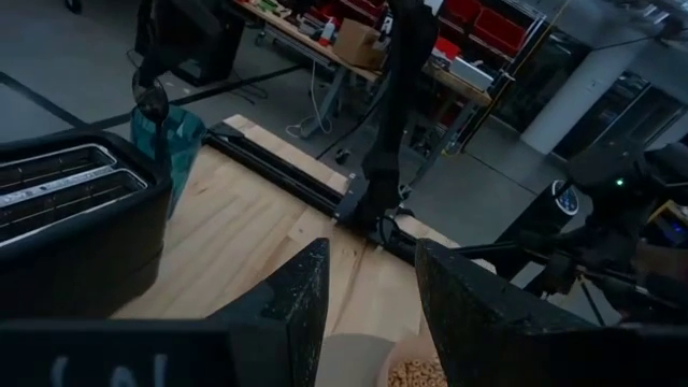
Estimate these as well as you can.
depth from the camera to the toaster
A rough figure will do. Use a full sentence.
The estimated depth of the toaster from the camera is 316 mm.
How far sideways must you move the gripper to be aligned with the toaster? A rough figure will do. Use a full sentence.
With respect to the gripper tips, the lateral displacement of the toaster is 252 mm to the left.
